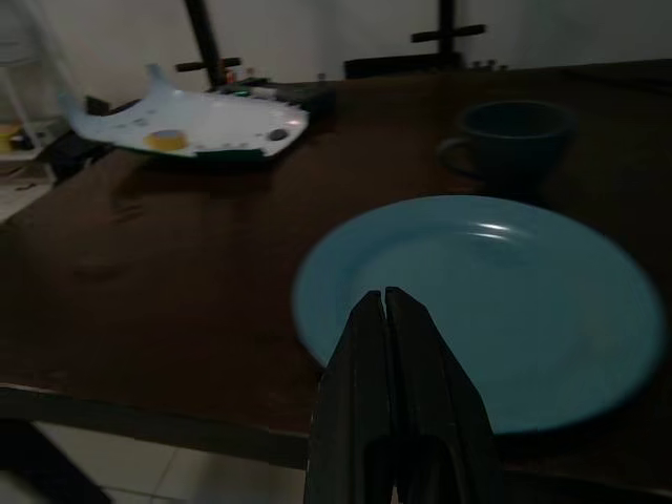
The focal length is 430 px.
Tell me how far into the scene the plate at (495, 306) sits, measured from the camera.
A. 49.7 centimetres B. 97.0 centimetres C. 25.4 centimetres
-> C. 25.4 centimetres
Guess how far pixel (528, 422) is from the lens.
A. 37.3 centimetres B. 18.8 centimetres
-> B. 18.8 centimetres
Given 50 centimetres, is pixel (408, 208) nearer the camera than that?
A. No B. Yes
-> B. Yes
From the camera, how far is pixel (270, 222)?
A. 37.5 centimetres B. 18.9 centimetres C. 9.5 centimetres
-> A. 37.5 centimetres
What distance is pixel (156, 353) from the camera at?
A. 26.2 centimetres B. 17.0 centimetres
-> A. 26.2 centimetres
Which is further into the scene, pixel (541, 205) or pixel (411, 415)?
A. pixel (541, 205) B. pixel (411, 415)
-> A. pixel (541, 205)
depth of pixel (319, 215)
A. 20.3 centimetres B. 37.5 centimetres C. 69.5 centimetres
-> B. 37.5 centimetres
